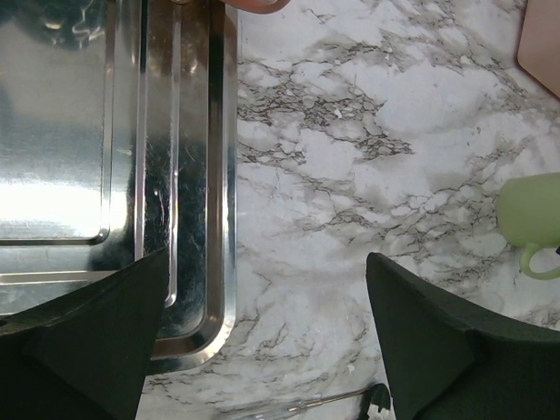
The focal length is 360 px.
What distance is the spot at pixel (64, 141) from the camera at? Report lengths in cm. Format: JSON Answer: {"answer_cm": 22.9}
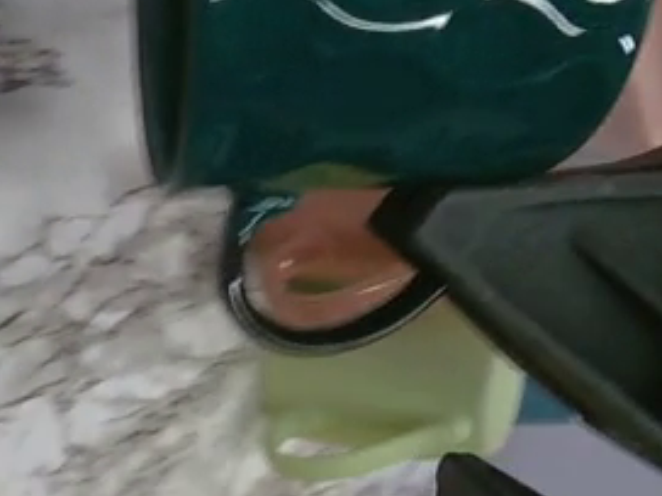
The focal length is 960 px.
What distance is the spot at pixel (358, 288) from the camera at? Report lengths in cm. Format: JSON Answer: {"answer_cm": 38.2}
